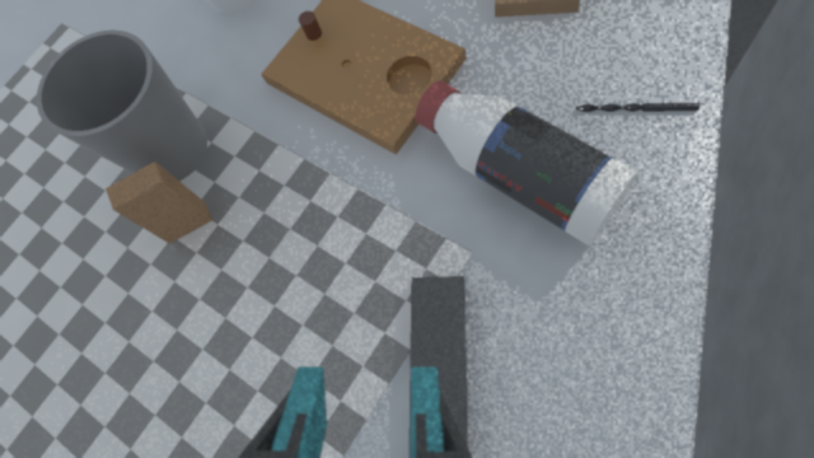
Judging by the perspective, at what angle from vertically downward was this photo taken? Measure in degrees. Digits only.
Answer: 23
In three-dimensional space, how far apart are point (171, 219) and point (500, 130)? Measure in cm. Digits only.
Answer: 20.9
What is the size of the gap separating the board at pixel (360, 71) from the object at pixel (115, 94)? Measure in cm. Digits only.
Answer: 5.4
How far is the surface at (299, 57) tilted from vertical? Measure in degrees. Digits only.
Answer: 90
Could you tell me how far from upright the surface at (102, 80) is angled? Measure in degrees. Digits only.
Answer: 6
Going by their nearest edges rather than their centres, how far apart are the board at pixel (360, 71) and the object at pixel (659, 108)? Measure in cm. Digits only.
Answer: 8.3
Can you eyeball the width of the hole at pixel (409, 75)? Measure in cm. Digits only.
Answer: 3.1
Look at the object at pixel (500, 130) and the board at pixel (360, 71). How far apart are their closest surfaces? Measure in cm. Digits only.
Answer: 0.8
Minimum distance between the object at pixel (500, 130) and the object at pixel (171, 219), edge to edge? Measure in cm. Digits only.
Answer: 14.8
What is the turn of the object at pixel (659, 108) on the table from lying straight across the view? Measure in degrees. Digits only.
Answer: 5
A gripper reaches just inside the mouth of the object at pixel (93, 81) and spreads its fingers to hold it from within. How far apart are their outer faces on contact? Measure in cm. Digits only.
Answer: 6.6
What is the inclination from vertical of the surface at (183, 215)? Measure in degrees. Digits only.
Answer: 0
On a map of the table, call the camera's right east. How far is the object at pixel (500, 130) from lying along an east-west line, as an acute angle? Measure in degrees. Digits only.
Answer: 38
